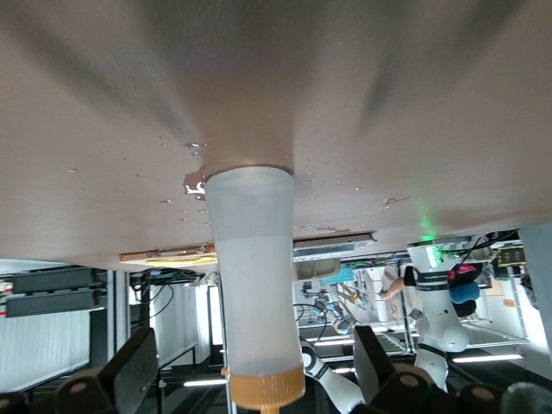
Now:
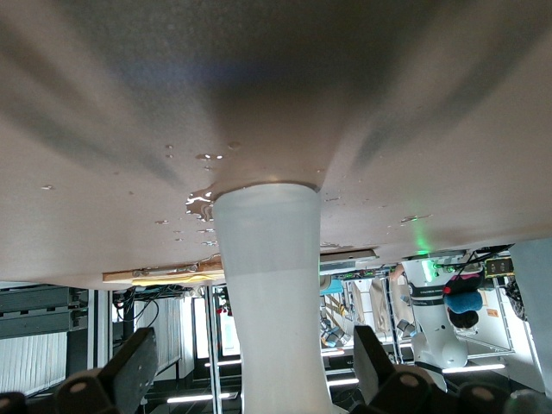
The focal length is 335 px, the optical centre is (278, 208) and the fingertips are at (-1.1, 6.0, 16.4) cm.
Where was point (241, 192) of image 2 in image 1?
[225, 175]
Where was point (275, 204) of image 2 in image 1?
[252, 184]
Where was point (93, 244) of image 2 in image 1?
[110, 223]
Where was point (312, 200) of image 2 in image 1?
[286, 183]
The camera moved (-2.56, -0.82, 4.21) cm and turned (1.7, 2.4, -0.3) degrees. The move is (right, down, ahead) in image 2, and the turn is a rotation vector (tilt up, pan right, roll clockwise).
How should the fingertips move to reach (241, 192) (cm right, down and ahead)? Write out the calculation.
Same point in image 1: (225, 175)
Lens distortion: small
Corrected for the turn = (225, 175) rotated by (-1.7, -2.4, 0.3) degrees = (211, 184)
Shift in x = 211 - 241 = -30 px
Pixels from centre = 211 - 278 = -67 px
Depth = (focal length * move right - pixels from centre * move ahead) / shift = (335 * (-2.56) - (-67) * 4.21) / (-30) = (-857.6 - (-282.07)) / (-30) = -575.53 / (-30) = 19.2 cm
Right of the camera = (x - centre x) * depth / focal length = (241 - 278) * 19.2 / 335 = -2.1 cm
Down from the camera = (y - centre y) * depth / focal length = (192 - 208) * 19.2 / 335 = -0.9 cm
Offset = (right, down, depth) - fingertips = (-2.1, -0.9, 19.2) - (-1.1, 6.0, 16.4) = (-1.0, -6.9, 2.8) cm
Would closing now pinch that exact spot? no
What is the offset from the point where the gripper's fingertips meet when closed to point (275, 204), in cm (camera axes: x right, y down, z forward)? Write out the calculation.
Same point in image 1: (252, 184)
Lens distortion: small
Corrected for the turn = (252, 184) rotated by (-1.7, -2.4, 0.3) degrees = (238, 194)
Shift in x = 238 - 275 = -37 px
Pixels from centre = 238 - 278 = -40 px
Depth = (focal length * move right - pixels from centre * move ahead) / shift = (335 * (-2.56) - (-40) * 4.21) / (-37) = (-857.6 - (-168.4)) / (-37) = -689.2 / (-37) = 18.6 cm
Right of the camera = (x - centre x) * depth / focal length = (275 - 278) * 18.6 / 335 = -0.2 cm
Down from the camera = (y - centre y) * depth / focal length = (204 - 208) * 18.6 / 335 = -0.2 cm
Offset = (right, down, depth) - fingertips = (-0.2, -0.2, 18.6) - (-1.1, 6.0, 16.4) = (0.9, -6.2, 2.2) cm
Would closing now pinch that exact spot? no
